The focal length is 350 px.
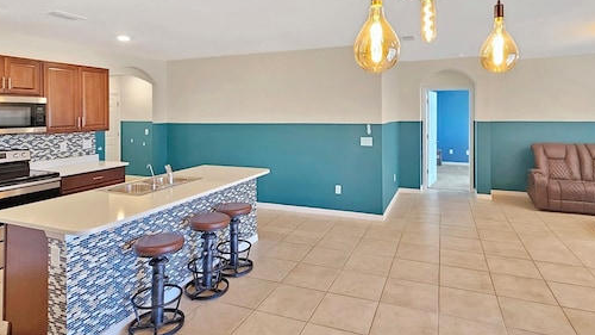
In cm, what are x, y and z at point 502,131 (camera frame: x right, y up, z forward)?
(375, 65, 619)

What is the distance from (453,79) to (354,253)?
427 cm

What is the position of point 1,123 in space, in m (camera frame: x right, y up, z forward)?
(-3.07, 0.47, 3.81)

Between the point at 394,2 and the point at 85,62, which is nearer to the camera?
the point at 394,2

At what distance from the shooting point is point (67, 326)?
2214 mm

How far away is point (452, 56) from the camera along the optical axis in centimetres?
576

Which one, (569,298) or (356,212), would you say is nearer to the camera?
(569,298)

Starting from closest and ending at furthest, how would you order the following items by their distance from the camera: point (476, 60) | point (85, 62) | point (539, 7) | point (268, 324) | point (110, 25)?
1. point (268, 324)
2. point (539, 7)
3. point (110, 25)
4. point (85, 62)
5. point (476, 60)

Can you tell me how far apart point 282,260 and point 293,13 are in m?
2.48

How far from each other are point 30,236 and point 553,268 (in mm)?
4331

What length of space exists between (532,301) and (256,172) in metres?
2.81

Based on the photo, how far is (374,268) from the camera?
11.3 feet

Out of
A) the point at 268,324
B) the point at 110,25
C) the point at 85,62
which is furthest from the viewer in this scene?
the point at 85,62

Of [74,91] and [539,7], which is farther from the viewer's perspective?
[74,91]

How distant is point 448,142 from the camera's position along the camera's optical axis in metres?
10.4

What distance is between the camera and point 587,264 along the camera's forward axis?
134 inches

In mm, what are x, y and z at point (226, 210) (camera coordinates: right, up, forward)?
(-649, -392, 3318)

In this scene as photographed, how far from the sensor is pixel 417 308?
2743 millimetres

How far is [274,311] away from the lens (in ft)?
9.06

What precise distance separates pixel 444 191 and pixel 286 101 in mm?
3668

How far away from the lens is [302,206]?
5.48 metres

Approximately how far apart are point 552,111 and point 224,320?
20.4ft

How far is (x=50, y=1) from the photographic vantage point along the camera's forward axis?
3093 mm
